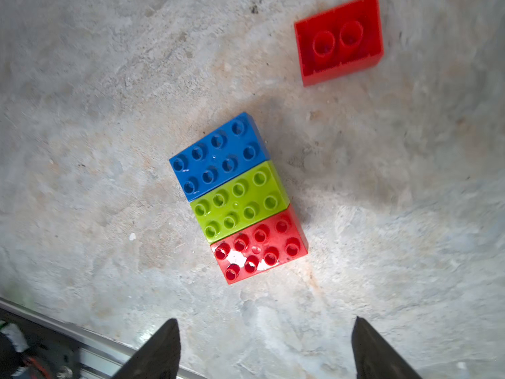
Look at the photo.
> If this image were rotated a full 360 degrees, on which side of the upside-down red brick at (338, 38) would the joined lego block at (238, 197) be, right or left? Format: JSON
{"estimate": "left"}
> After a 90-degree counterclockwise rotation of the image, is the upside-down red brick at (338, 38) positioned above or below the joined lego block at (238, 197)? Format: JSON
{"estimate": "above"}
